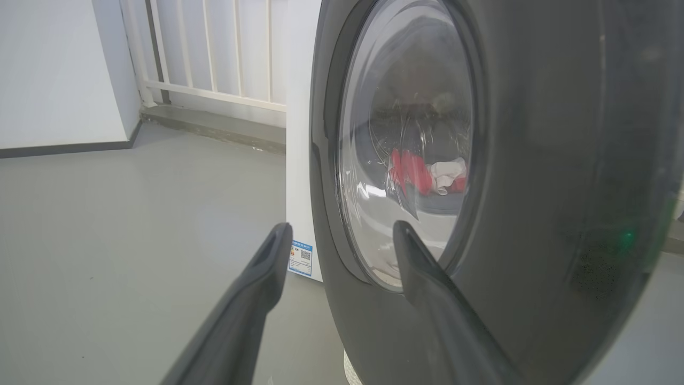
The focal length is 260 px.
Q: Is the spot at pixel (129, 168) nearer to the camera than the spot at pixel (81, 280), or the other way round? Reply in plain English.
A: Between the spot at pixel (81, 280) and the spot at pixel (129, 168), the one more in the foreground is the spot at pixel (81, 280).
Q: In terms of depth, which comes first from the camera: the spot at pixel (180, 94) or the white railing @ (211, 53)? Reply in plain English.
A: Of the two, the spot at pixel (180, 94) and the white railing @ (211, 53), the one nearest the camera is the white railing @ (211, 53).
Q: I want to know how far the spot at pixel (83, 32) is from the camera. Reply in plain English.
A: Measured from the camera, the spot at pixel (83, 32) is 1.035 meters away.
Q: What is the distance between the spot at pixel (81, 280) and the white railing @ (211, 53), measured point to point? Reply in plain English.
A: A straight line from the spot at pixel (81, 280) to the white railing @ (211, 53) would be 1.158 meters long.
Q: Is the spot at pixel (83, 132) less than 2 meters away from where the picture was taken?
A: Yes
Q: For this image, determine the depth of the spot at pixel (222, 105). Reply in plain English.
A: Along the camera's viewing axis, the spot at pixel (222, 105) is 1.502 meters out.
